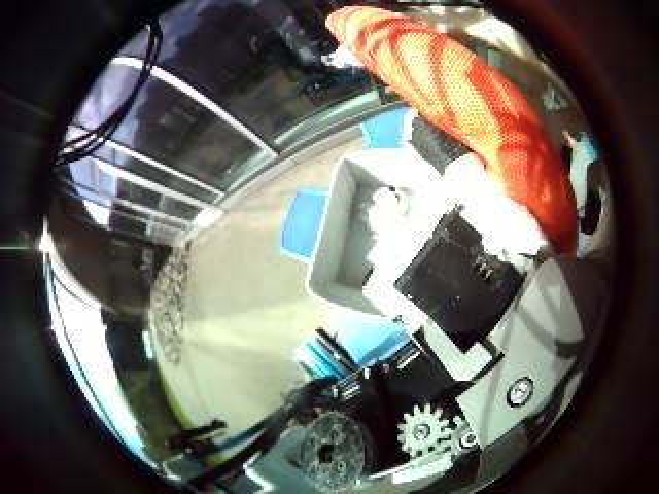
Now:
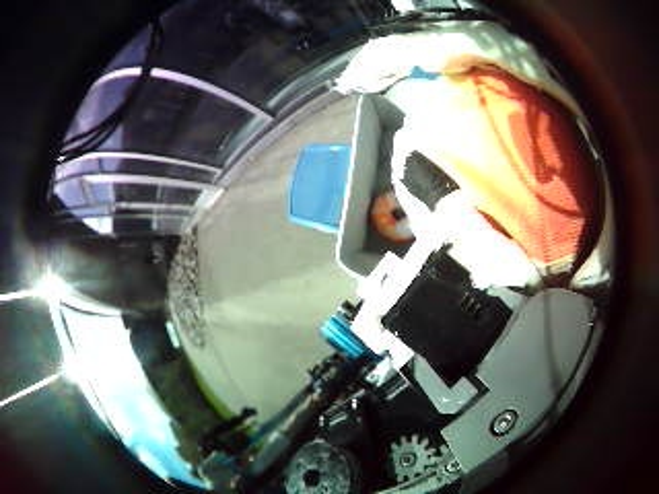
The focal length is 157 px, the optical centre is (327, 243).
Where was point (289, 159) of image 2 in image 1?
[287, 195]
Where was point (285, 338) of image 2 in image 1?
[262, 366]
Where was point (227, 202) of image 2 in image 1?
[224, 225]
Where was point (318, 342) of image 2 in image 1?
[291, 371]
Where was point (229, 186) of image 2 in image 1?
[229, 210]
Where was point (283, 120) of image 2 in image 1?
[286, 158]
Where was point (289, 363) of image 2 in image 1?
[260, 390]
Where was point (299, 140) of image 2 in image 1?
[299, 179]
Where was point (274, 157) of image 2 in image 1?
[275, 191]
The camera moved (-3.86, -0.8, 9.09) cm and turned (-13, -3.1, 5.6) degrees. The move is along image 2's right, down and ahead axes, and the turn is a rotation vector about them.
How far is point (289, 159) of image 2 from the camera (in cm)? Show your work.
Same point in image 1: (287, 195)
Lens distortion: too large to triangulate
Depth by eye ≈ 147.5 cm
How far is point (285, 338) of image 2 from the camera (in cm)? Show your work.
Same point in image 1: (262, 366)
Lens distortion: too large to triangulate
Depth by eye ≈ 170.1 cm
